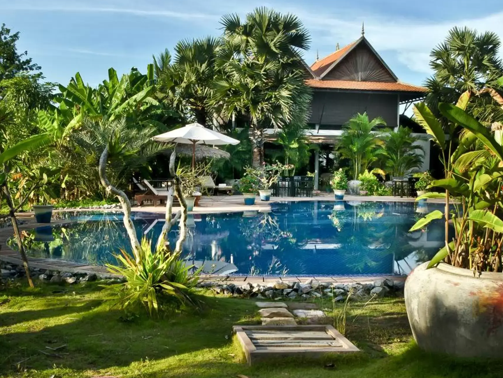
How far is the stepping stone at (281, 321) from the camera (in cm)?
582.0
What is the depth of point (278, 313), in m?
6.17
